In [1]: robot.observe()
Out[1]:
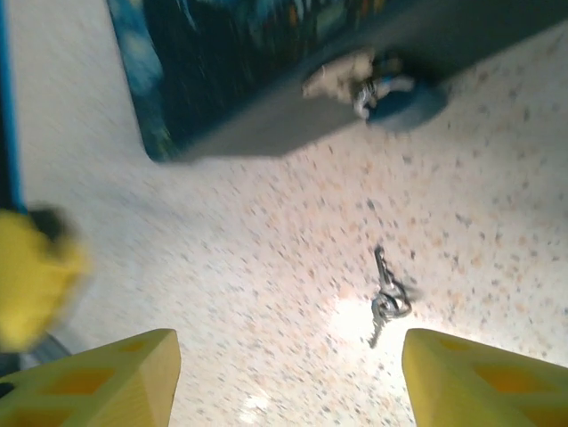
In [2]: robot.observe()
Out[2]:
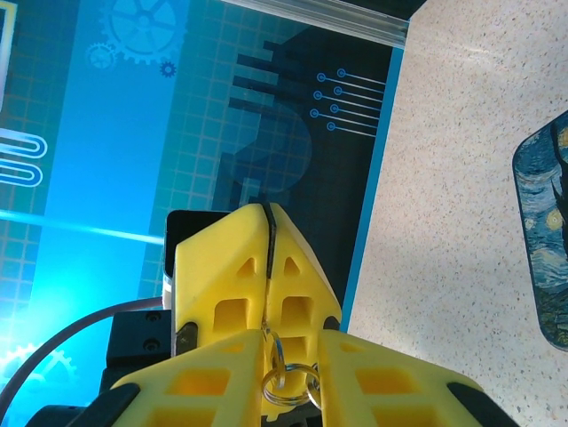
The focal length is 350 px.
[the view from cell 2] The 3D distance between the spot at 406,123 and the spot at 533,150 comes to 14.8 inches.
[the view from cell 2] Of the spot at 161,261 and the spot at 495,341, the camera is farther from the spot at 161,261.
